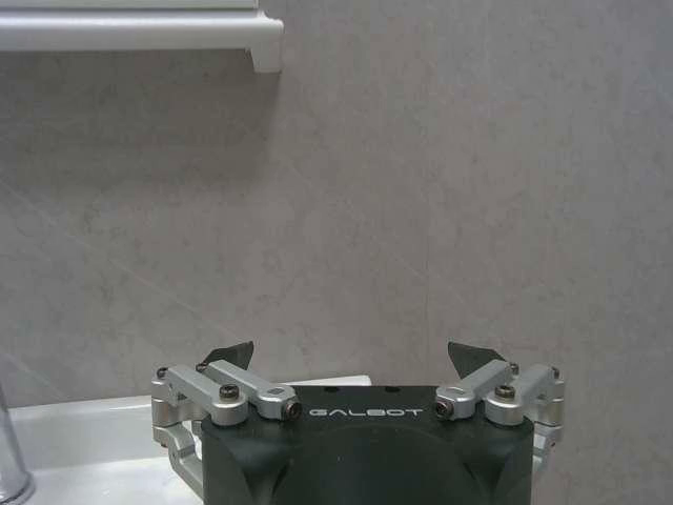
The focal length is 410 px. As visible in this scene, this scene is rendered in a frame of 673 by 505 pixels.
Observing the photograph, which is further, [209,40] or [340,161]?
[340,161]

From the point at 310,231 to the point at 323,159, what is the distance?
0.268 feet

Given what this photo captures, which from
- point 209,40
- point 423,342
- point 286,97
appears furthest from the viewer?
point 423,342

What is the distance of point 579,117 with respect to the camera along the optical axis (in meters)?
0.476

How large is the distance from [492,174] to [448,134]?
0.071 metres

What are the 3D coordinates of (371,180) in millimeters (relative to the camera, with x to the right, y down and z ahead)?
(45, -85, 463)

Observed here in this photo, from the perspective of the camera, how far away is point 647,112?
1.589 ft

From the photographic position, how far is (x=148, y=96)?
0.420m

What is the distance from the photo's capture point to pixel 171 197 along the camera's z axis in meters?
0.442

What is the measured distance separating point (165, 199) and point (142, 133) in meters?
0.071

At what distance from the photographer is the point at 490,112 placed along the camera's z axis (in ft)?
1.519

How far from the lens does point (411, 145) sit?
1.511 feet

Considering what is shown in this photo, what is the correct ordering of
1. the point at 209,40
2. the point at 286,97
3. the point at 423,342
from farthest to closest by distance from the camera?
the point at 423,342 → the point at 286,97 → the point at 209,40

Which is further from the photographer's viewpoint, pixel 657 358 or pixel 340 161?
pixel 657 358

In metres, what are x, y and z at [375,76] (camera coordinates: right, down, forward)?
(0.048, -0.194, 0.441)

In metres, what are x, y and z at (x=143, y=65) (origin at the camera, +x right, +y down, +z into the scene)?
(-0.191, -0.193, 0.413)

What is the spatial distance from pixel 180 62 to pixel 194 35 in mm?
109

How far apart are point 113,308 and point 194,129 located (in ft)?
0.717

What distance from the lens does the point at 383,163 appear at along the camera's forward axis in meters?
0.461

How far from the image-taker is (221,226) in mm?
455

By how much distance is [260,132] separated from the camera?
0.439 meters

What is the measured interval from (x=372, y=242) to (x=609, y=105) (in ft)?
1.054

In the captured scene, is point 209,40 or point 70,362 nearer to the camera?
point 209,40
